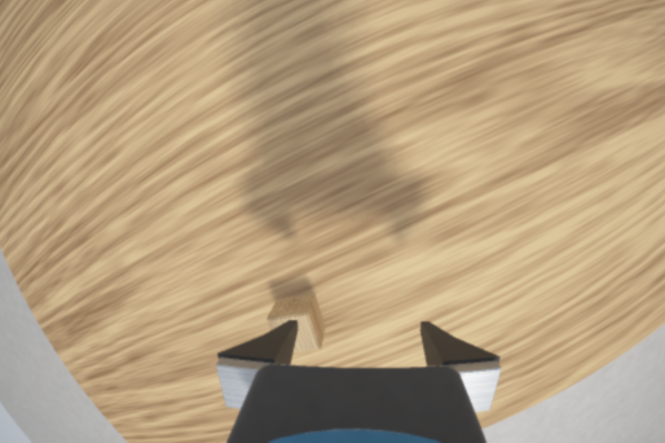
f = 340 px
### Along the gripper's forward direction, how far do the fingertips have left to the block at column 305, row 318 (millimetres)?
Approx. 31mm.

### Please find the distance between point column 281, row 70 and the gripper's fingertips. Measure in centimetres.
Approx. 15.9cm.

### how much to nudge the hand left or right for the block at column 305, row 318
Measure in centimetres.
Left 3.3cm.

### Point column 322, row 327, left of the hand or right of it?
Left.

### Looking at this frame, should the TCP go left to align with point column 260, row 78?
Yes.

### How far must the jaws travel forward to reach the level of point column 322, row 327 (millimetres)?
Approx. 53mm.

